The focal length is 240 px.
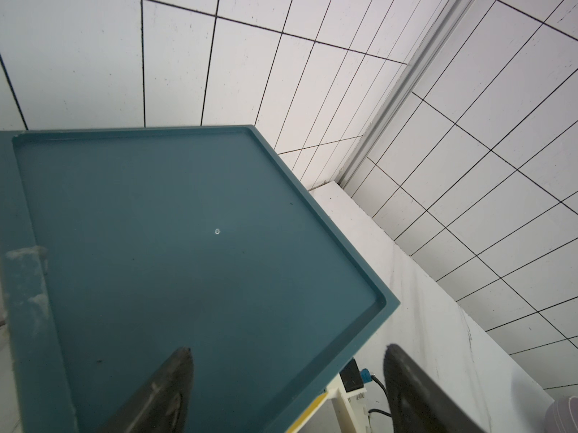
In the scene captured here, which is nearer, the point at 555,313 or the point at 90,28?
the point at 90,28

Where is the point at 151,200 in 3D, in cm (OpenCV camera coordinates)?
(-8.5, -0.9, 14.6)

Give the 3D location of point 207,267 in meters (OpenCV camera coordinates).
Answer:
(-0.046, 0.027, 0.136)

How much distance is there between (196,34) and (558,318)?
723 millimetres

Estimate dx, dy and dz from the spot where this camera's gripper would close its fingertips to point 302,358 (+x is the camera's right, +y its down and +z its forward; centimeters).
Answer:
(1.1, 1.9, 3.1)

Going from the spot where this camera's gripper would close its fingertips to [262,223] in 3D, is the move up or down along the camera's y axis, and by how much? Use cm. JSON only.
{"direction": "up", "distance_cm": 4.6}

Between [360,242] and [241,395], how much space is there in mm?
495

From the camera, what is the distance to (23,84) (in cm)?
14.9

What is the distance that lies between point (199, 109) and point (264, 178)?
0.117 m

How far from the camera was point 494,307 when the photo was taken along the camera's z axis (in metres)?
0.542

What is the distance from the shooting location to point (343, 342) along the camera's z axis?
13.9cm

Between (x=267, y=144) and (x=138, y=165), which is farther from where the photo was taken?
(x=267, y=144)

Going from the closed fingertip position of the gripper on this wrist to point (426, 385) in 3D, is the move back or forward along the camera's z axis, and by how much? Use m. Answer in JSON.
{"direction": "back", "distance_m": 0.022}

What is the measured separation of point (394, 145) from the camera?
57.2 centimetres

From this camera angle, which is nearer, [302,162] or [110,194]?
[110,194]

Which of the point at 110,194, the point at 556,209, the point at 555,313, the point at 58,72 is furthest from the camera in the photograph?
the point at 555,313

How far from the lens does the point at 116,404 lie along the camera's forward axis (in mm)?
88

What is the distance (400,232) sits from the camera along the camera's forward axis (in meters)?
0.625

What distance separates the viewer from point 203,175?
0.177 m

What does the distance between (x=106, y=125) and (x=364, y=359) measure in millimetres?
434

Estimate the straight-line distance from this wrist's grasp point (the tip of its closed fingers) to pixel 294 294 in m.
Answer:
0.053

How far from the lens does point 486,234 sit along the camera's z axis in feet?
1.674

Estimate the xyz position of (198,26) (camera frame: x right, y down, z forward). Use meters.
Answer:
(-0.076, -0.147, 0.198)

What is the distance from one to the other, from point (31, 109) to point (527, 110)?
636 millimetres

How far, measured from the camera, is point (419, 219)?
1.923 feet

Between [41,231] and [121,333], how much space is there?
0.062m

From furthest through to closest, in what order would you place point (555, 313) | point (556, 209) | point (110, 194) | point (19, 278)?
point (555, 313) → point (556, 209) → point (110, 194) → point (19, 278)
